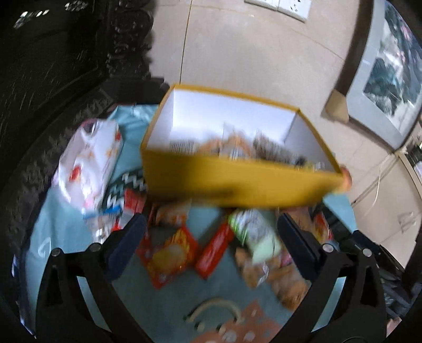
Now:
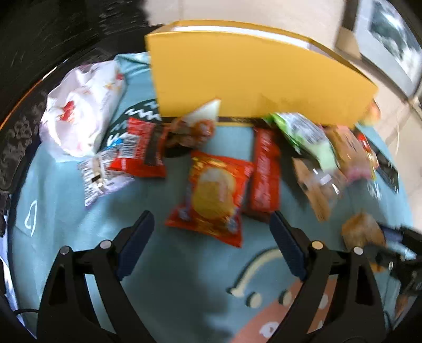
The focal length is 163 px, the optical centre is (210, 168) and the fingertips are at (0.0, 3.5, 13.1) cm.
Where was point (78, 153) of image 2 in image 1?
[84, 209]
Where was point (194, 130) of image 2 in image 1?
[173, 220]
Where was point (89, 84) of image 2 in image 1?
[92, 142]
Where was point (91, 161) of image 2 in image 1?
[97, 220]
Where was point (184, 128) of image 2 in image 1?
[166, 219]
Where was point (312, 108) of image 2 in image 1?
[272, 199]
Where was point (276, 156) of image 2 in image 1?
[228, 239]
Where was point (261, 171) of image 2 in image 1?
[214, 245]
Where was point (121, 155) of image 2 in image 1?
[120, 224]
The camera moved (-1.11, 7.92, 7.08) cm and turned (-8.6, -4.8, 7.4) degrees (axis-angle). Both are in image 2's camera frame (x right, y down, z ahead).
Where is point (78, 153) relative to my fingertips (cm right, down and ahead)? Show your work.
In image 1: (84, 209)
Lens distortion: too large to triangulate
Depth by eye ≈ 15.6 cm
Right of the camera ≈ -16.9 cm
Down from the camera ≈ -1.9 cm
From the fingertips = (right, down, depth) - fingertips = (-16.9, -1.9, 15.6) - (0.0, 3.5, 13.1) = (-16.9, -5.4, 2.5) cm
Between the fingers? no
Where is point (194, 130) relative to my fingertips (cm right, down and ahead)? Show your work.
In image 1: (173, 220)
Lens distortion: small
Corrected for the turn = (173, 220) rotated by (8.6, 4.8, -7.4) degrees = (193, 197)
Parallax in y = 197 - 130 = 67 px
Pixels from centre = 197 - 168 = 29 px
Depth = (focal length * move down - pixels from centre * move ahead) / parallax = (163 * 7.92 - 29 * 7.08) / 67 = (1290.96 - 205.32) / 67 = 1085.64 / 67 = 16.2 cm
Right of the camera = (x - centre x) * depth / focal length = (194 - 210) * 16.2 / 163 = -1.6 cm
Down from the camera = (y - centre y) * depth / focal length = (130 - 168) * 16.2 / 163 = -3.8 cm
From the fingertips = (right, down, depth) - fingertips = (-1.6, -3.8, 16.2) - (0.0, 3.5, 13.1) = (-1.6, -7.3, 3.1) cm
Between the fingers? no
